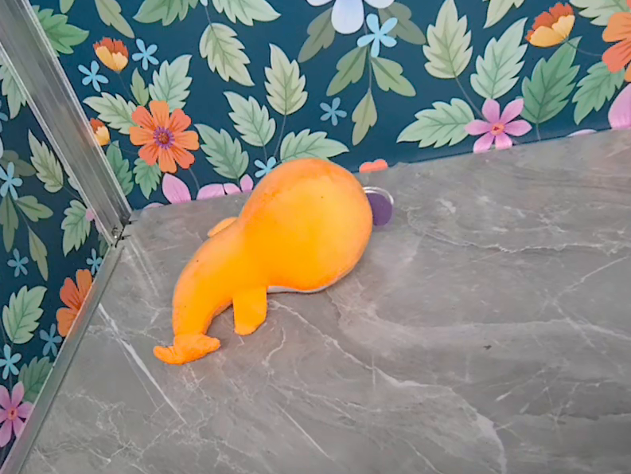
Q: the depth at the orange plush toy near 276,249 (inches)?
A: 18.2
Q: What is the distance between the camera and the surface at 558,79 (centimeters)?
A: 58.4
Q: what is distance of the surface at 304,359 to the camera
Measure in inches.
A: 17.5
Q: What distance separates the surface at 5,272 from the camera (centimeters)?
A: 53.4
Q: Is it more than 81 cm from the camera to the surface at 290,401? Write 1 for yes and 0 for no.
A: 0
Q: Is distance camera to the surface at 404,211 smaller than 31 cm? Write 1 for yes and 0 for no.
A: 0
